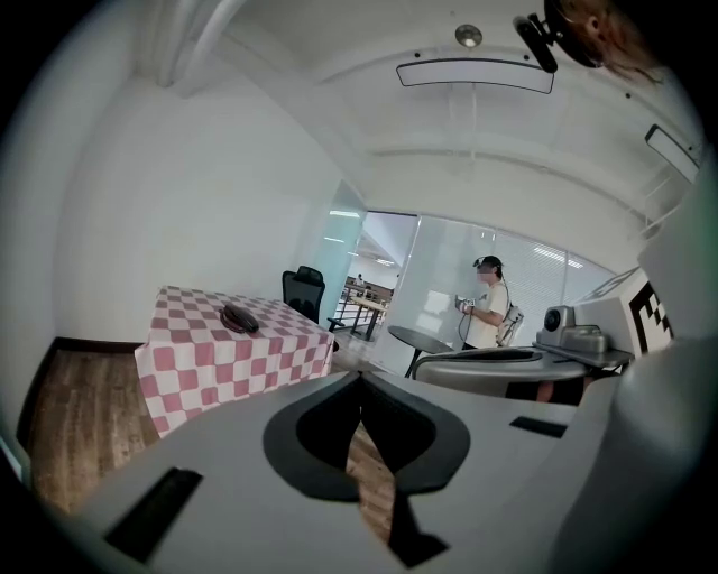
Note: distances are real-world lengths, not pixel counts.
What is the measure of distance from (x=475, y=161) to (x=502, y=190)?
63.3 centimetres

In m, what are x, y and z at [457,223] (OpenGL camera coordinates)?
(1.400, 0.922, -2.123)

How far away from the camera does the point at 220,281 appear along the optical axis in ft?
4.204

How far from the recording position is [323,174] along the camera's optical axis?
6.094ft

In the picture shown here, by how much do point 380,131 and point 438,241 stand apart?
6.607ft

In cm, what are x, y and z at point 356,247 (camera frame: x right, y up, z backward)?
(-3.7, 69.8, -280.8)

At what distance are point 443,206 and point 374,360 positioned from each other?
251.1 centimetres

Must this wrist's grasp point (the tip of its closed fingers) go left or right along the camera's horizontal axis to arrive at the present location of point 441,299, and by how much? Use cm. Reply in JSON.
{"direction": "right", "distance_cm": 111.0}

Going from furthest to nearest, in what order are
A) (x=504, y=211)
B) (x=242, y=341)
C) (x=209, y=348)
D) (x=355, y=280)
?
(x=355, y=280), (x=504, y=211), (x=242, y=341), (x=209, y=348)

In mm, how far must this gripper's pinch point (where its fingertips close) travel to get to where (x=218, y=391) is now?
690

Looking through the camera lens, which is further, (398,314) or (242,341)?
(398,314)

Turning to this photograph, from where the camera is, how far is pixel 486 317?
118.2 centimetres

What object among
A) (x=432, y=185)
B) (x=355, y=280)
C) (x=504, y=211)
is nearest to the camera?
(x=504, y=211)

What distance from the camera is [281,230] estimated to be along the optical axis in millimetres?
1663

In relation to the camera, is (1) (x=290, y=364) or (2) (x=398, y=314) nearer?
(1) (x=290, y=364)

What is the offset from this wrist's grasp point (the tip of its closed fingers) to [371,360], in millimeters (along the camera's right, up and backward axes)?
(197, -1040, -2338)

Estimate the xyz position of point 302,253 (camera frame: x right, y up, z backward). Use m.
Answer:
(-0.683, 0.423, -1.991)

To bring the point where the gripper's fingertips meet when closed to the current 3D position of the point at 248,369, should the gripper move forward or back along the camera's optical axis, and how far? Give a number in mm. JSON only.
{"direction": "forward", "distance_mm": 434}

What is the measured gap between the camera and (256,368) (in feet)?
1.878

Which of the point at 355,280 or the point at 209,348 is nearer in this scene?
the point at 209,348

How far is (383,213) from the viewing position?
266.2cm

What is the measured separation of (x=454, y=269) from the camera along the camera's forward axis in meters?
2.099

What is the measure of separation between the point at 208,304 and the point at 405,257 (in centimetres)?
231.7

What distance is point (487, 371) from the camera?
2.90 inches

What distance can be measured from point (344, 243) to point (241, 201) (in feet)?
5.183

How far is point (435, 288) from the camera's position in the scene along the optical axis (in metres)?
2.192

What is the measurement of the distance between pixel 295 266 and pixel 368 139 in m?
2.522
